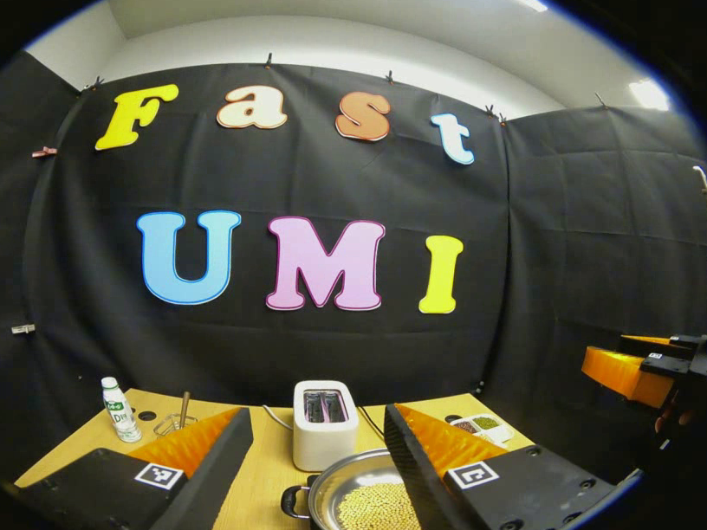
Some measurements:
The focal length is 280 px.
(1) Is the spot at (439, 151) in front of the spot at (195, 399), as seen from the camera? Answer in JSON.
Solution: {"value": false}
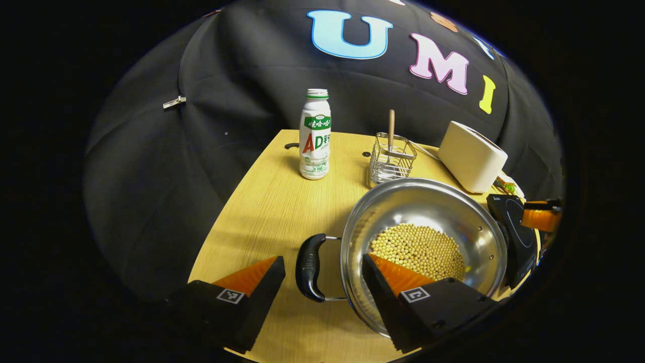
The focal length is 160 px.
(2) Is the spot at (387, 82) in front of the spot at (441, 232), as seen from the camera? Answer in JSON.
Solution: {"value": false}
